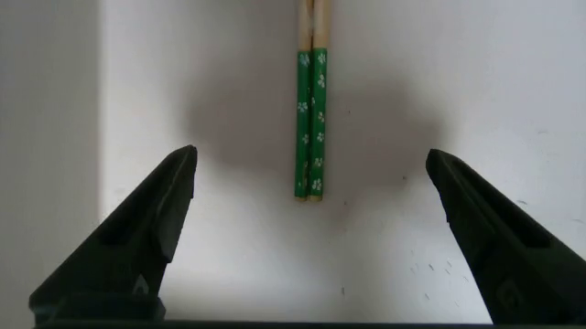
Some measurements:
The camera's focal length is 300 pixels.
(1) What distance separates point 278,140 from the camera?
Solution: Around 155 millimeters.
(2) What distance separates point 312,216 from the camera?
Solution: Around 160 millimeters.
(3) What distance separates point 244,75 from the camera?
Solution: Around 150 millimeters.
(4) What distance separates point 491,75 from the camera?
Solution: Around 136 millimeters.
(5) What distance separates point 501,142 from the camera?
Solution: Around 141 millimeters.
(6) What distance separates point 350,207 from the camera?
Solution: Around 157 millimeters.
